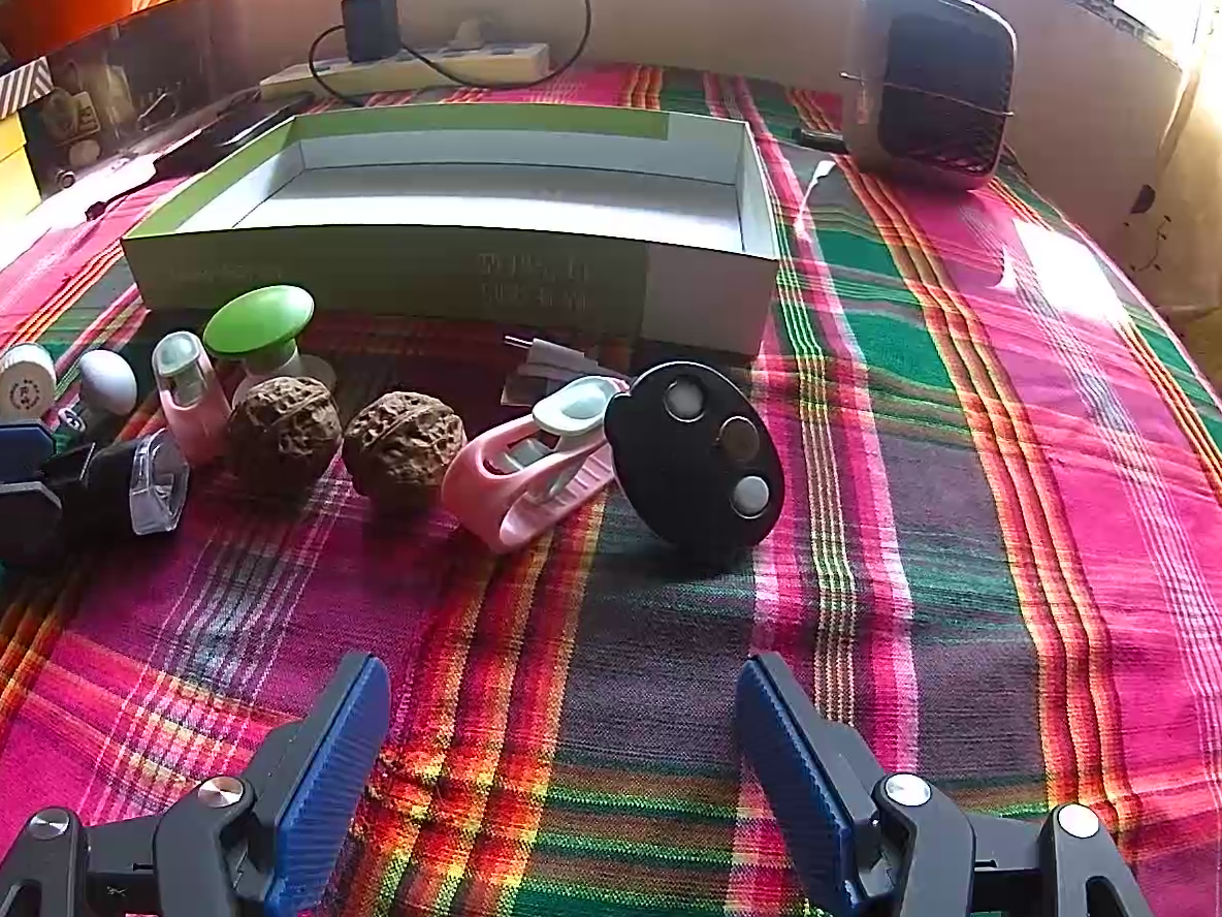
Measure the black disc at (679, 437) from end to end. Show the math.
Real size ≈ 4.7 cm
Endpoints: (636, 378), (756, 544)
Size in pixels = √((756 - 636)² + (544 - 378)²) = 205 px
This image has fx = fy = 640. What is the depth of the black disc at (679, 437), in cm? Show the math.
Distance = focal length · real size / size in pixels = 640 · 4.7 / 205 = 14.7 cm
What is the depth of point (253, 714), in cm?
11.8
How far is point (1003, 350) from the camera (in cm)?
20.2
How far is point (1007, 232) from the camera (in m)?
0.288
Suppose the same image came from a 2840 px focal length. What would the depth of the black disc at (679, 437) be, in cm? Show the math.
Distance = focal length · real size / size in pixels = 2840 · 4.7 / 205 = 65.1 cm
